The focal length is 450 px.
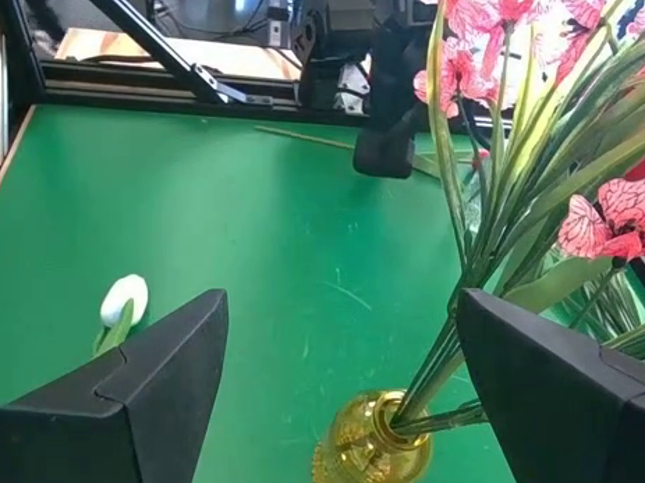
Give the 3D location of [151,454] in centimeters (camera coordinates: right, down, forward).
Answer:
(-2.4, 3.0, 6.3)

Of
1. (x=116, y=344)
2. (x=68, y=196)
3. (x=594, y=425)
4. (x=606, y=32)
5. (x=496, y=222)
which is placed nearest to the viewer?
(x=594, y=425)

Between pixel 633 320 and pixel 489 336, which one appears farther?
pixel 633 320

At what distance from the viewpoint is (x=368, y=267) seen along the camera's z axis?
0.472m

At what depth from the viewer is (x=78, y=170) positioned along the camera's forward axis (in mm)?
483

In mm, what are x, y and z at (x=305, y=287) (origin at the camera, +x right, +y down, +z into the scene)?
(-17, 45, 442)

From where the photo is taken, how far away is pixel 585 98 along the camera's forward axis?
0.150 metres

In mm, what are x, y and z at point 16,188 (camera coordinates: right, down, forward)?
(-314, -54, 451)

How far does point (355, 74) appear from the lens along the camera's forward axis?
0.604 m

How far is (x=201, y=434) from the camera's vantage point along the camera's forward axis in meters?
0.085

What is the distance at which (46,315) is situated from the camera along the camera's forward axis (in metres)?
0.374

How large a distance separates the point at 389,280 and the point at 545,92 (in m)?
0.326

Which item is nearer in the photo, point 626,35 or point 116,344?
point 626,35

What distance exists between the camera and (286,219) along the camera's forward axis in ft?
1.618

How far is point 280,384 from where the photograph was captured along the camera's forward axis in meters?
0.376

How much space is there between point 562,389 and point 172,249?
0.411 m

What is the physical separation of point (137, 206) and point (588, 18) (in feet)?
1.412

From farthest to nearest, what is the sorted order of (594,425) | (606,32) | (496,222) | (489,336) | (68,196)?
(68,196)
(496,222)
(606,32)
(489,336)
(594,425)

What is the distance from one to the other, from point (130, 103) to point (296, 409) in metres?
0.424

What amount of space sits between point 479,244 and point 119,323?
11.77 inches

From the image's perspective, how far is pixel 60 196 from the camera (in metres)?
0.455

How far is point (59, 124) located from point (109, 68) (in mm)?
106

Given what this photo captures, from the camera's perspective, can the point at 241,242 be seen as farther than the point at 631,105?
Yes
